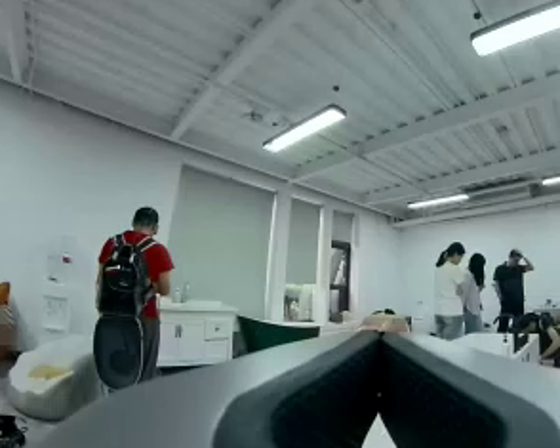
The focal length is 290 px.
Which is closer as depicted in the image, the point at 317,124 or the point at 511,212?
the point at 317,124

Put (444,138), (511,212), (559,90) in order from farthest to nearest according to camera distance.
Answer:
(511,212) > (444,138) > (559,90)

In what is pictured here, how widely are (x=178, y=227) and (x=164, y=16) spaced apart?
2.442 metres

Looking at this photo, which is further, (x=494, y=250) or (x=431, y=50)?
(x=494, y=250)

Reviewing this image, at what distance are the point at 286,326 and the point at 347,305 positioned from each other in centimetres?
174.4

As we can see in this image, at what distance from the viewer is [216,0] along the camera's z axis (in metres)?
1.751

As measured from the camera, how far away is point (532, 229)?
345.0cm

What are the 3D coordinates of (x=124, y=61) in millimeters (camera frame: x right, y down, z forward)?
(-1545, -1445, 2502)

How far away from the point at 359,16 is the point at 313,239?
3.746m

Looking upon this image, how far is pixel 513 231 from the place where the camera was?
369.7cm

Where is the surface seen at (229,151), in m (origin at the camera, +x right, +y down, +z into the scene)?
(-0.697, -0.954, 3.922)

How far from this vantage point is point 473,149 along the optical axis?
3065mm

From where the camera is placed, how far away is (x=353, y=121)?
2.998 m

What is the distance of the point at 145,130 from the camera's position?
3380 mm

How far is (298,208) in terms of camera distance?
15.945 feet

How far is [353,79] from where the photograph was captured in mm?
2312

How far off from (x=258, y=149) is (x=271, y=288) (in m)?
2.031

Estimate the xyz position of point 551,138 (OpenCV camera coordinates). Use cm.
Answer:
(328.7, -105.8, 240.0)

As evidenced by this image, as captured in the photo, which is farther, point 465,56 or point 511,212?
point 511,212

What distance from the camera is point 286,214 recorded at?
461.8 cm

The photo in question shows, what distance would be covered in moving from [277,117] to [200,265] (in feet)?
6.948

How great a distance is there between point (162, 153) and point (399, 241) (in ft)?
13.974

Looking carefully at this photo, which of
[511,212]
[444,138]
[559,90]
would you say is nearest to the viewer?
[559,90]
